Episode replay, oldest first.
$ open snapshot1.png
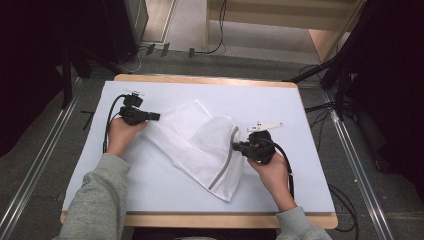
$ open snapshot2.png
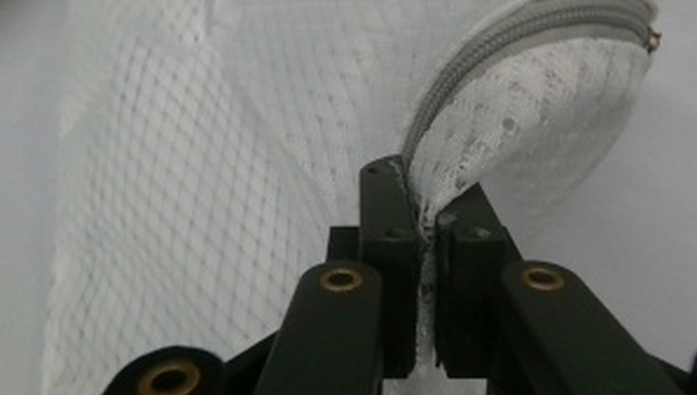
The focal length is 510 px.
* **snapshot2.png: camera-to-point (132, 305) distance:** 7 inches
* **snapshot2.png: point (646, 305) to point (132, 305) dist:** 7 inches
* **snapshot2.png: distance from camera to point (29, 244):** 9 inches
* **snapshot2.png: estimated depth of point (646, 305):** 6 inches
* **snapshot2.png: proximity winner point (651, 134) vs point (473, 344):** point (473, 344)
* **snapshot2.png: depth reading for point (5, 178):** 10 inches
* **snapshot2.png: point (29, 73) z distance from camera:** 11 inches
